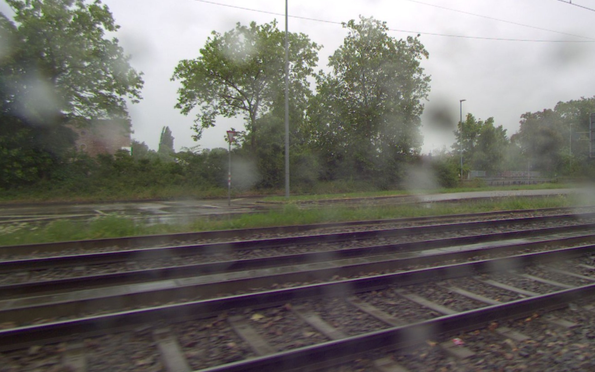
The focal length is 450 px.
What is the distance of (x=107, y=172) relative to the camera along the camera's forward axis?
27862mm

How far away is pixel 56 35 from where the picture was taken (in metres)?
21.9

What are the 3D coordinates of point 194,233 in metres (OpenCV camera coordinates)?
(-1.95, 0.86, 8.82)

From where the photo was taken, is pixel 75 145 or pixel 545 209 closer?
pixel 545 209

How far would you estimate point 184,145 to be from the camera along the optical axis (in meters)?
31.1

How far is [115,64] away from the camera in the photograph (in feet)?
78.2

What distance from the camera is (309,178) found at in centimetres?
3267

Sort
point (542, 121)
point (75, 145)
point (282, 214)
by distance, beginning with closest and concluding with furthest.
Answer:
point (282, 214)
point (75, 145)
point (542, 121)

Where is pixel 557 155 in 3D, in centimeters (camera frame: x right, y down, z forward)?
(3789, -410, 6160)

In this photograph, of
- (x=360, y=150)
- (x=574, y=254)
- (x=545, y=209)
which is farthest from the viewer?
(x=360, y=150)

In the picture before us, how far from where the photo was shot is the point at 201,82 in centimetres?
3003

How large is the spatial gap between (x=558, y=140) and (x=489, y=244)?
59217mm

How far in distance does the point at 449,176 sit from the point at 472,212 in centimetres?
3131

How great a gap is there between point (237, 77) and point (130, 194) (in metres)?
10.2

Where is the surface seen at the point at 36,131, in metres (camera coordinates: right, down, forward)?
(-13.62, -2.77, 24.66)

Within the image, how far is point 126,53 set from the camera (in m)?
25.0

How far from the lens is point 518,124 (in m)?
62.3

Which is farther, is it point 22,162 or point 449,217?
point 22,162

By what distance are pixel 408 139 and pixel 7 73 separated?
2576 centimetres

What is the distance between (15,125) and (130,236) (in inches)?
754

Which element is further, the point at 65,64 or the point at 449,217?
the point at 65,64

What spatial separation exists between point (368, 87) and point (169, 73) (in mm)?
20166

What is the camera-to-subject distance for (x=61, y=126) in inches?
1054
